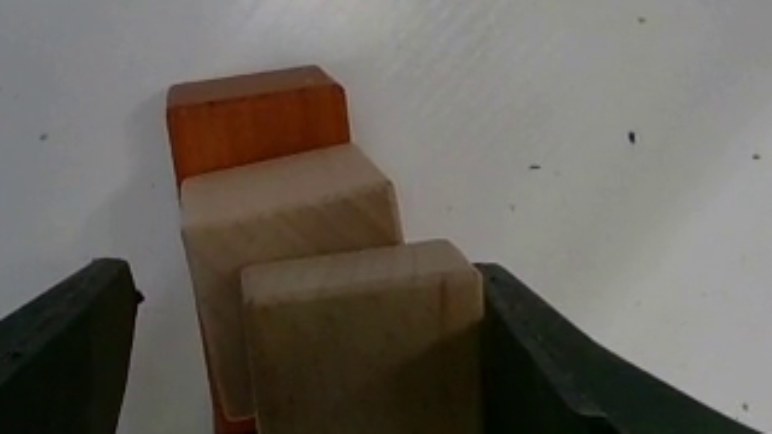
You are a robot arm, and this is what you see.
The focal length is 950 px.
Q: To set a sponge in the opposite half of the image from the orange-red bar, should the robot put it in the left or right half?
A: right
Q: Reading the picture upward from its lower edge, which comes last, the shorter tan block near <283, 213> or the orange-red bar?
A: the orange-red bar
